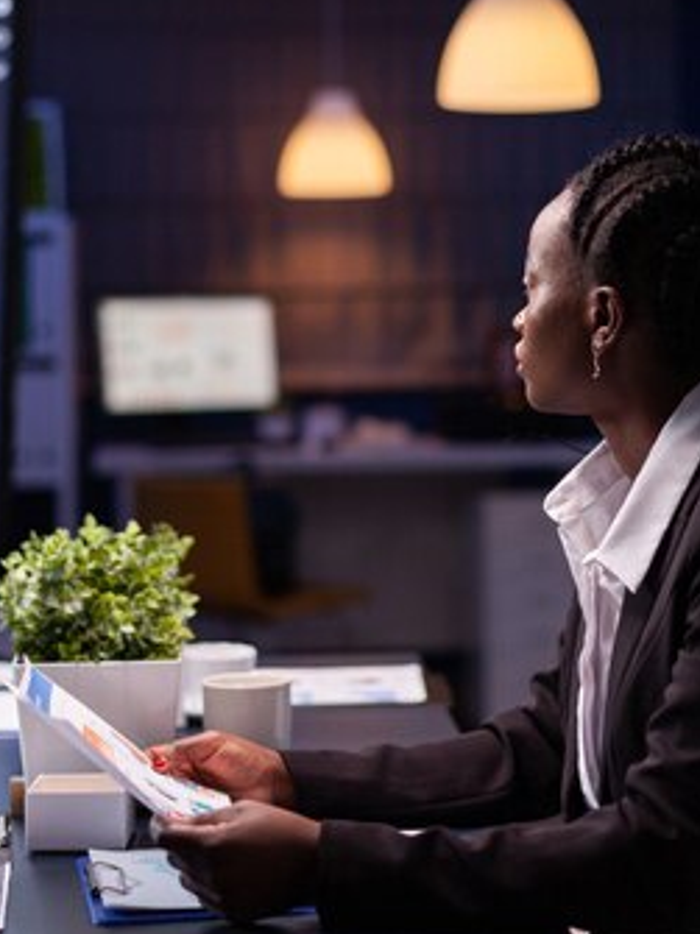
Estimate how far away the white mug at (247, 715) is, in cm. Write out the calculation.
Opposite edges: (202, 710), (292, 710)
Actual size ≈ 8.9 cm
Size in the image = 292 - 202 = 90 px
Focal length ≈ 2370 px
Distance = focal length × actual size / size in the image = 2370 × 8.9 / 90 = 234.4 cm
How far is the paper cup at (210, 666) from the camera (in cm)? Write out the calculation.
Opposite edges: (180, 661), (257, 661)
Actual size ≈ 8.5 cm
Size in the image = 257 - 180 = 77 px
Distance = focal length × actual size / size in the image = 2370 × 8.5 / 77 = 261.6 cm
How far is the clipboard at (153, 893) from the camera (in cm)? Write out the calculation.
Opposite edges: (92, 923), (214, 915)
Actual size ≈ 9.8 cm
Size in the image = √((214 - 92)² + (923 - 915)²) = 122 px
Distance = focal length × actual size / size in the image = 2370 × 9.8 / 122 = 190.4 cm
